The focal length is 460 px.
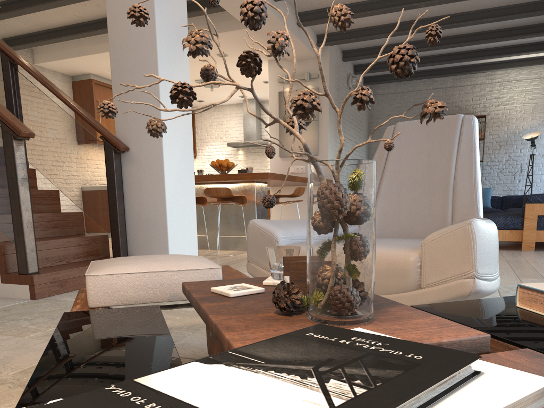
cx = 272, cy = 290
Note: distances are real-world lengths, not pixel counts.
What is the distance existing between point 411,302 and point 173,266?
823 mm

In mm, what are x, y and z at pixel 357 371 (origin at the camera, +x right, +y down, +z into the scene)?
(70, 67, 380)

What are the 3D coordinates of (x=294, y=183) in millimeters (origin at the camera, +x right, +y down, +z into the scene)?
(307, -1487, 6449)

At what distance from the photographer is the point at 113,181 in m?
3.69

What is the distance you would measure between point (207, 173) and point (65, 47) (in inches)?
175

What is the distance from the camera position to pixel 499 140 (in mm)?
9251

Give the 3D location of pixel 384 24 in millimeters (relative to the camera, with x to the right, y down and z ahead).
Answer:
(1587, -3760, 6542)

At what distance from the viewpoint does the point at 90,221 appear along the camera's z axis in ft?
27.9

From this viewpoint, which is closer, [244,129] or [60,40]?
[60,40]

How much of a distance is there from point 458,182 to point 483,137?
8072mm

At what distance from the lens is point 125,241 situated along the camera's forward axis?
384 cm

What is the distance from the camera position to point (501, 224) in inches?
209

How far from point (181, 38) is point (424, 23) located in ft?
13.9

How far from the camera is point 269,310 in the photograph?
0.92 meters

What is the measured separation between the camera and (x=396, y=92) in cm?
981

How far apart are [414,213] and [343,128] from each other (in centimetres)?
635

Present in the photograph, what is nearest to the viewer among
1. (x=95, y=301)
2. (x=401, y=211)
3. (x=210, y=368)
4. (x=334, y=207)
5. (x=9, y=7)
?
(x=210, y=368)

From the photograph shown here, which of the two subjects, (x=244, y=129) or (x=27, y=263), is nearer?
(x=27, y=263)

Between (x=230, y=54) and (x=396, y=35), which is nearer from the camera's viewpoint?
(x=396, y=35)

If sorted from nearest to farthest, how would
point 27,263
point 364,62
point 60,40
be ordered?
point 27,263 < point 60,40 < point 364,62

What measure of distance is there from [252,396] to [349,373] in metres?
0.09

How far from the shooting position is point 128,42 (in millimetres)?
3523

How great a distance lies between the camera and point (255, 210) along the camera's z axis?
5.64 m
